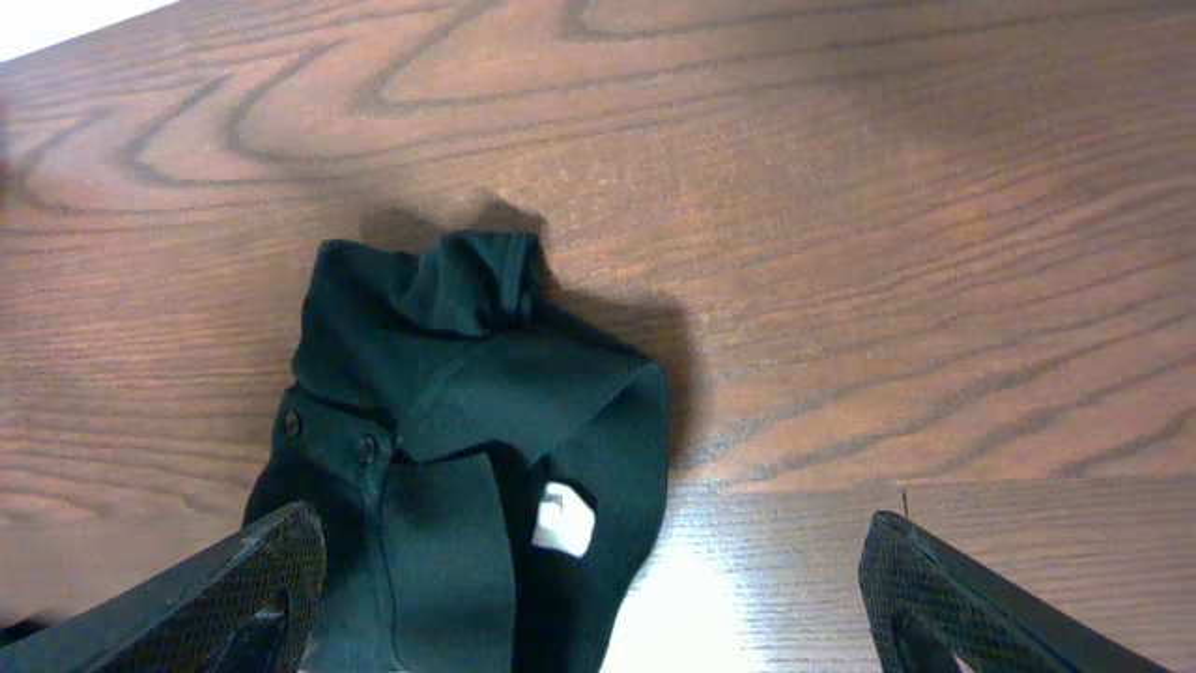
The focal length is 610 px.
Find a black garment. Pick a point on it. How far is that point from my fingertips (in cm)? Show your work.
Where the fingertips would meet: at (591, 556), depth ≈ 9.5 cm
Black garment: at (468, 399), depth ≈ 27.9 cm
Forward = object depth − fingertip depth = 27.9 − 9.5 = 18.4 cm
Right of the fingertips ≈ -5.7 cm
Down from the fingertips ≈ -0.5 cm
Straight-line distance = √(forward² + right² + down²) = √(18.4² + (-5.7)² + (-0.5)²) = 19.3 cm
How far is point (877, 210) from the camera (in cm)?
28.4
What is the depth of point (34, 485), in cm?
43.8
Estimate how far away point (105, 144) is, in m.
0.431
